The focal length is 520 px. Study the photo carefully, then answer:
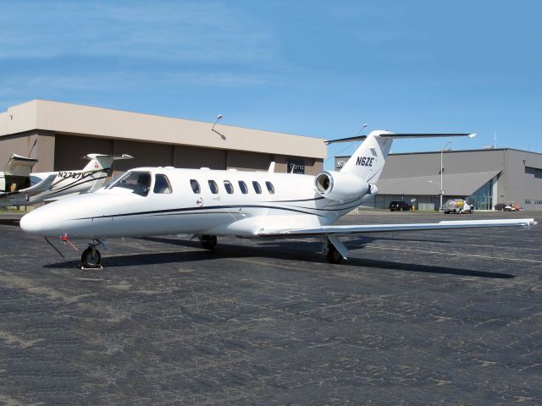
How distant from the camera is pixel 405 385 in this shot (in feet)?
15.3

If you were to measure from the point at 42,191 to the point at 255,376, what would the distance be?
978 inches

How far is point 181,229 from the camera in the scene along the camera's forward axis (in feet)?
41.4

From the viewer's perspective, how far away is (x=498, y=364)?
5.32m

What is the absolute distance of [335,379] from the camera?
478 cm

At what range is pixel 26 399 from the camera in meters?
4.14

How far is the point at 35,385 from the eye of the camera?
445 centimetres

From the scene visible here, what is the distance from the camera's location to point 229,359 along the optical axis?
17.4 feet

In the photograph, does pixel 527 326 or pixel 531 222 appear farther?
pixel 531 222

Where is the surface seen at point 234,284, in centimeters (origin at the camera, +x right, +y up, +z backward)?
(-68, -151, -972)

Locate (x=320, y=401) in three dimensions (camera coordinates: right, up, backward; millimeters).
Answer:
(404, -1618, -4273)

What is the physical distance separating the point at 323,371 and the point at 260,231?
895 centimetres

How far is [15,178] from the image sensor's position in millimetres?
25984

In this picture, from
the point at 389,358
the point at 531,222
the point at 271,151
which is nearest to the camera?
the point at 389,358

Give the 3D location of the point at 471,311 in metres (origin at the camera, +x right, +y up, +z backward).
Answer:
(3.01, -1.63, -7.88)

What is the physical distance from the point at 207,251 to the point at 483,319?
8.91m

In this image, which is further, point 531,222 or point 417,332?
point 531,222

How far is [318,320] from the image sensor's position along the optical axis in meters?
7.07

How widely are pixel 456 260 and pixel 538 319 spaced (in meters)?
7.03

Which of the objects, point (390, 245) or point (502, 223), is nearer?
point (502, 223)

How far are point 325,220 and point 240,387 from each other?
38.1ft

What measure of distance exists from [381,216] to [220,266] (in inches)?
1457

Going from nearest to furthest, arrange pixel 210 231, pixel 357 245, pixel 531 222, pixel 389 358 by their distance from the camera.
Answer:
1. pixel 389 358
2. pixel 531 222
3. pixel 210 231
4. pixel 357 245
